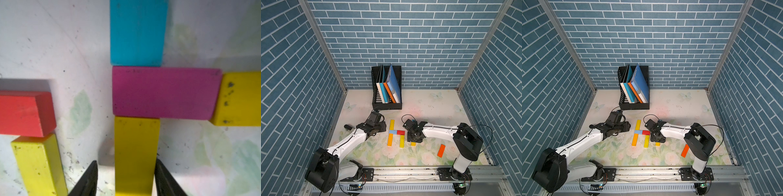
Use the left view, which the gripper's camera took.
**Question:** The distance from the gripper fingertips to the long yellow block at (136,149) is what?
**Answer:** 1.2 inches

